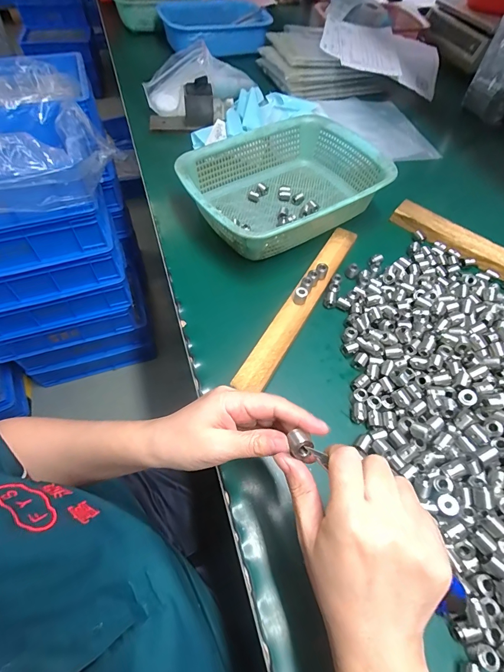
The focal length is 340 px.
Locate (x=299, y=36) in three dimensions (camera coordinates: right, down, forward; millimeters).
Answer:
(114, -720, 822)

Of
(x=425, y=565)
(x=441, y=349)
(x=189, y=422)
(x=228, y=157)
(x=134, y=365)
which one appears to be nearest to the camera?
(x=425, y=565)

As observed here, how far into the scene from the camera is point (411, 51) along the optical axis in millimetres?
812

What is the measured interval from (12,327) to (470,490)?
102.1cm

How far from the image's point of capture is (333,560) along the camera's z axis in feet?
0.666

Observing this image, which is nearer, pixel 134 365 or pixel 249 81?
pixel 249 81

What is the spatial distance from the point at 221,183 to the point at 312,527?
53.4 cm

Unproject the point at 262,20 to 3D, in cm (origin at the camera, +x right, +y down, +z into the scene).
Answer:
(2.6, -80.4, 87.3)

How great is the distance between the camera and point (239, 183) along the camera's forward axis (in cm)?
59.5

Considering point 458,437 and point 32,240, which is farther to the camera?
point 32,240

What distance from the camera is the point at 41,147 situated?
2.078ft

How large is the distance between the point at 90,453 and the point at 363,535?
219 millimetres

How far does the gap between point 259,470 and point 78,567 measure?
23.4 cm

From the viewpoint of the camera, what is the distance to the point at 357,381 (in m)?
0.393

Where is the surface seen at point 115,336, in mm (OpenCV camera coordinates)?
(-430, 1, 1076)

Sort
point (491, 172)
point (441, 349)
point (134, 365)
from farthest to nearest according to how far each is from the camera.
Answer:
point (134, 365)
point (491, 172)
point (441, 349)

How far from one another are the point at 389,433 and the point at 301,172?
479 millimetres

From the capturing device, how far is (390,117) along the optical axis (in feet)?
2.664

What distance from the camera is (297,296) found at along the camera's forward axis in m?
0.443

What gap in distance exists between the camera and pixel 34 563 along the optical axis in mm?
199

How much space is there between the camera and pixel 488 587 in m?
0.283

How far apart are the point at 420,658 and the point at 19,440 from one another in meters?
0.341

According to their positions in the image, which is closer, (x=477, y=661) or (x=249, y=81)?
(x=477, y=661)
